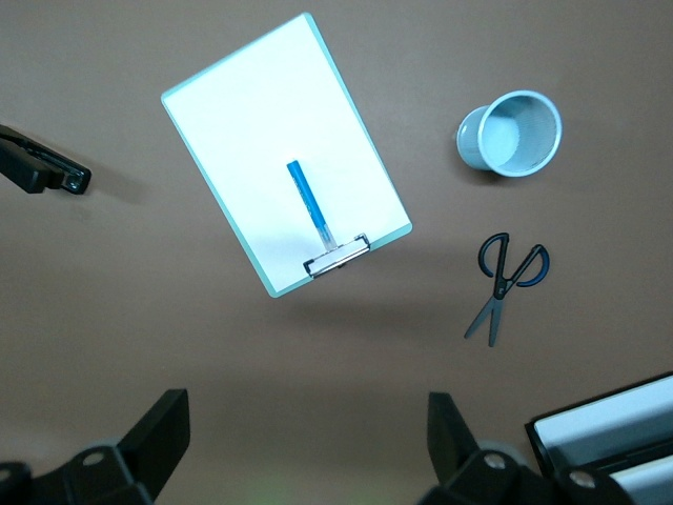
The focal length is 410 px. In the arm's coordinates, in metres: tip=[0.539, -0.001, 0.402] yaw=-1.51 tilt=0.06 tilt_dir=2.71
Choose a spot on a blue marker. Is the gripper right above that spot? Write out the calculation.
Blue marker: pixel (296, 170)
Where the gripper would land: (337, 247)
Offset right in the picture ≈ -0.052 m
Offset up in the picture ≈ 0.103 m
Picture right, in the arm's axes = (cos(yaw), sin(yaw)) = (cos(-1.51), sin(-1.51)) = (0.061, -0.998)
Picture up, in the arm's axes = (-sin(yaw), cos(yaw)) = (0.998, 0.061)
Move = offset right × picture right + offset up × picture up = -0.052 × (0.061, -0.998) + 0.103 × (0.998, 0.061) = (0.100, 0.058) m
New position = tip + move = (0.539, -0.001) + (0.100, 0.058) = (0.639, 0.057) m
Length of the move = √(0.100² + 0.058²) = 0.116 m
Lined up (within 0.02 m)? 0.116 ≥ 0.02, so no
